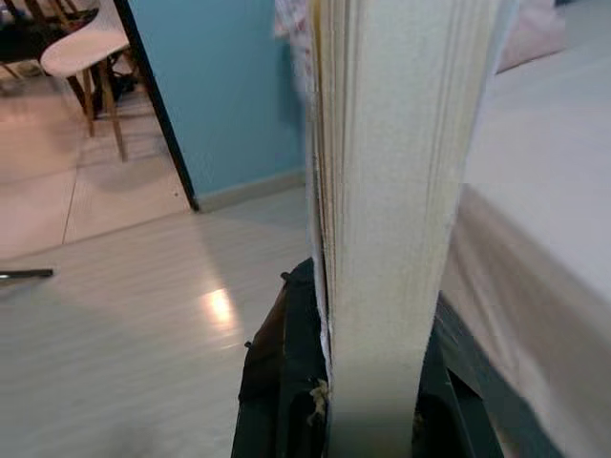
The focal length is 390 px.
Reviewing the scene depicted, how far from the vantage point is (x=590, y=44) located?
2.963 feet

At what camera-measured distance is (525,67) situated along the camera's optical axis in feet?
2.84

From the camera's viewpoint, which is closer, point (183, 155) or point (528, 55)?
point (528, 55)

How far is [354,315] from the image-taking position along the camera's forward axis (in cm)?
5.8

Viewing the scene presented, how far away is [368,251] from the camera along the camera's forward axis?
0.186ft

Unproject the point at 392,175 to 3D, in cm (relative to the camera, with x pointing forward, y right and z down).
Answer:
(5.4, 1.2, -0.7)

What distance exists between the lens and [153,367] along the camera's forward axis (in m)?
0.90

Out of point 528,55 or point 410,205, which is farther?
point 528,55

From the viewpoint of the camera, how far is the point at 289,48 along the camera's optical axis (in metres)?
1.06

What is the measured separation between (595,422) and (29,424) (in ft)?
3.35

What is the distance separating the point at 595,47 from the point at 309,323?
1.12 meters

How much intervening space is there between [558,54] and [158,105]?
38.79 inches

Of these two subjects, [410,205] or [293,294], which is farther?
[293,294]

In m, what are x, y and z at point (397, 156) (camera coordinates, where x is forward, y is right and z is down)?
(0.054, 0.013, -0.009)

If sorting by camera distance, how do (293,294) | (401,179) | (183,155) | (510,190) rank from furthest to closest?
(183,155) > (510,190) > (293,294) > (401,179)

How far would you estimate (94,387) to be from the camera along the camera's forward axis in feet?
2.88

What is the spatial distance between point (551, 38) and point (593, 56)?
0.09 metres

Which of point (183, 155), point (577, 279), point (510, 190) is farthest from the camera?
point (183, 155)

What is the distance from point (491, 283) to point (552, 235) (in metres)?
0.12

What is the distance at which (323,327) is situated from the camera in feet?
0.21

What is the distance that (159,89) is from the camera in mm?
1022

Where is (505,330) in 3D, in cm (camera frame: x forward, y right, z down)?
(57.5, 29.4, 15.9)

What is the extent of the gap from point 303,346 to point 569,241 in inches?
20.87
